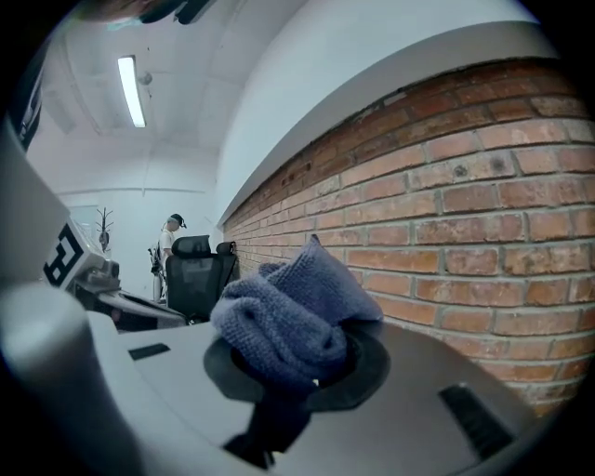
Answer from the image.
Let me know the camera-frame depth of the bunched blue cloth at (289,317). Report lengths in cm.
Roughly 6.8 centimeters.
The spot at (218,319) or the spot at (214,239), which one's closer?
The spot at (218,319).
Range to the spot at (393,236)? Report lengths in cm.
Roughly 29.2 centimeters.
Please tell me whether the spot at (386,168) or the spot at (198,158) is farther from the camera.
The spot at (198,158).
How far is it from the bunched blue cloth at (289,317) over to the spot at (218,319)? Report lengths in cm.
Roughly 3.7 centimeters.
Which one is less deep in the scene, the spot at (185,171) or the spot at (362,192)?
The spot at (362,192).
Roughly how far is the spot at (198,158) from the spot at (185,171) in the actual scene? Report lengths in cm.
Roughly 39.4 centimeters.
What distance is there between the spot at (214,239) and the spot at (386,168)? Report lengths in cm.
Roughly 297.2 centimeters.
